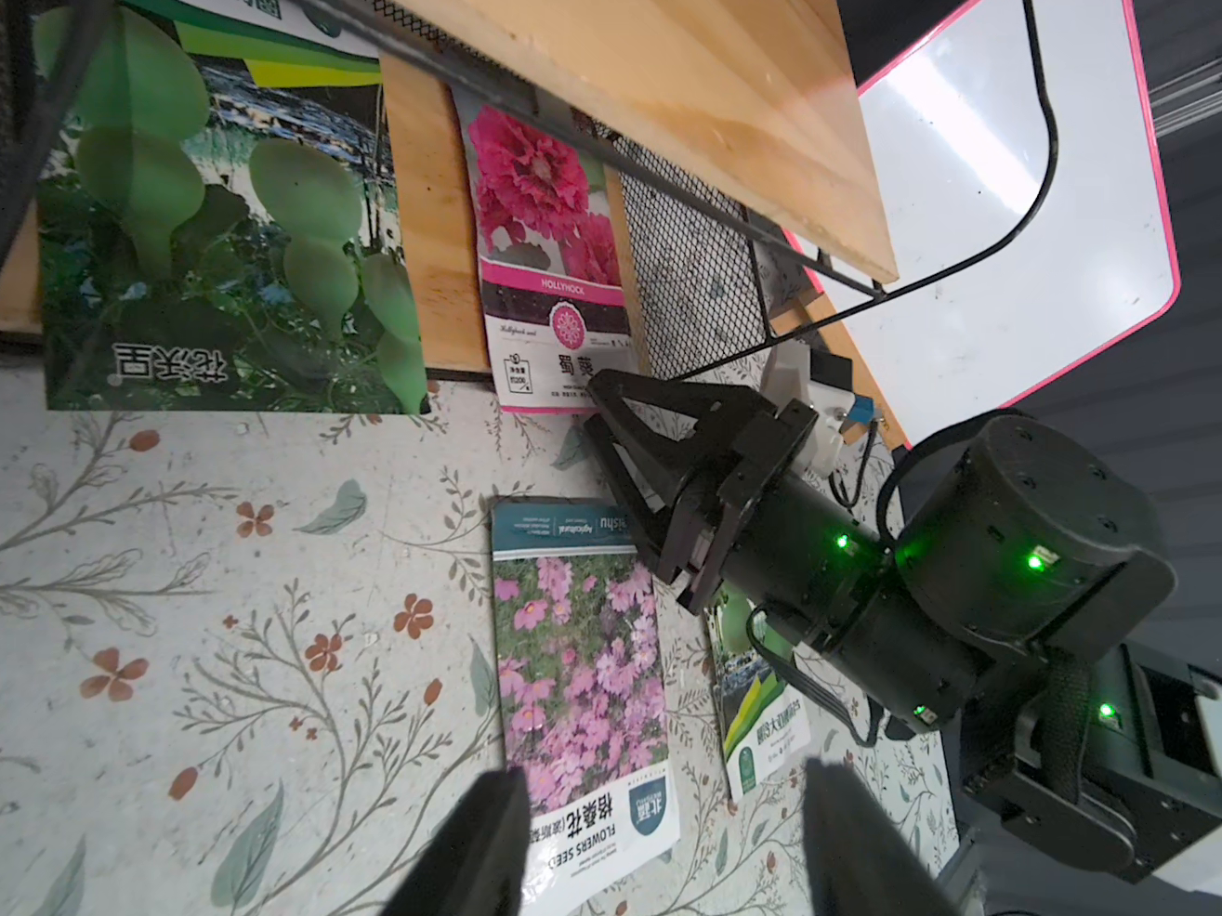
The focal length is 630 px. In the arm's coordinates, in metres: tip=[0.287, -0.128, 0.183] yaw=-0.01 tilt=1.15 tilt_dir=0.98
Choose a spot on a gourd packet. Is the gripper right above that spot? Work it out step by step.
Gourd packet: pixel (211, 204)
Spot straight below the gripper: (235, 761)
Gap right in the image ≈ -0.053 m
Gap up in the image ≈ 0.156 m
Image right, in the arm's axes = (cos(yaw), sin(yaw)) = (cos(-0.01), sin(-0.01)) = (1.000, -0.010)
Image up, in the arm's axes = (-sin(yaw), cos(yaw)) = (0.010, 1.000)
Move = gap right × image right + gap up × image up = -0.053 × (1.000, -0.010) + 0.156 × (0.010, 1.000) = (-0.051, 0.157) m
Goal = tip + move = (0.287, -0.128) + (-0.051, 0.157) = (0.236, 0.029) m
Distance to move = √((-0.051)² + 0.157²) = 0.165 m
Lined up (within 0.02 m)? 0.165 ≥ 0.02, so no
